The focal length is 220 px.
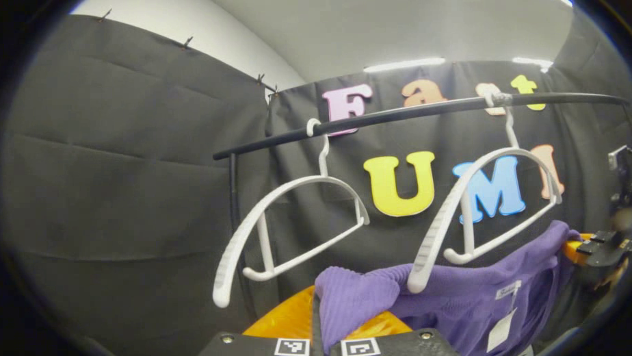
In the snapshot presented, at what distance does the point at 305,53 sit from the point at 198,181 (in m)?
2.28

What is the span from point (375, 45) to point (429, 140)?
206.4cm

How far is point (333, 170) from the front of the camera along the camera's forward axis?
101.8 centimetres

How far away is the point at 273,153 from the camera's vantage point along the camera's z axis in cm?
114.8

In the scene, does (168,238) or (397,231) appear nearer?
(168,238)

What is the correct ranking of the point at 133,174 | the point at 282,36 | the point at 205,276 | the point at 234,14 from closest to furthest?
the point at 133,174
the point at 205,276
the point at 234,14
the point at 282,36

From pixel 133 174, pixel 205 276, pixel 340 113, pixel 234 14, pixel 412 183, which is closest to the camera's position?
pixel 133 174

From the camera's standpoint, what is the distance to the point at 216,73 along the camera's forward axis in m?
1.00

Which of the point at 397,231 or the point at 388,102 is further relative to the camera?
the point at 388,102

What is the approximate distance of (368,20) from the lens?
172.2cm

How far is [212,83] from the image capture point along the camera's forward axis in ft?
3.18

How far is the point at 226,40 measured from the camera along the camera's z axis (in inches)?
52.79

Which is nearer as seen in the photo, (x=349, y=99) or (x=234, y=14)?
(x=349, y=99)

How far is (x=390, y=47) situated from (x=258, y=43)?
159.0 cm

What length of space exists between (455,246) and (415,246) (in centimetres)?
17.4

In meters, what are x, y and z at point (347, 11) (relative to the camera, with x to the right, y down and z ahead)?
(0.316, -1.917, 1.606)

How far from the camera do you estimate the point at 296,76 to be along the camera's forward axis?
2.45 m

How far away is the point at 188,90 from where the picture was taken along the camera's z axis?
0.84 meters

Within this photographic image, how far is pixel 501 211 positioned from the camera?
67.0 cm

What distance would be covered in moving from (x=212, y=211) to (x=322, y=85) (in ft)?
3.23

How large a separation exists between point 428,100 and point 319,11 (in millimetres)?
1668

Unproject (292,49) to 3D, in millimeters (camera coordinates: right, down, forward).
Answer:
(-288, -1719, 2174)

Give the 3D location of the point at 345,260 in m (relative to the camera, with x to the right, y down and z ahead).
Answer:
(0.123, 0.401, 0.872)
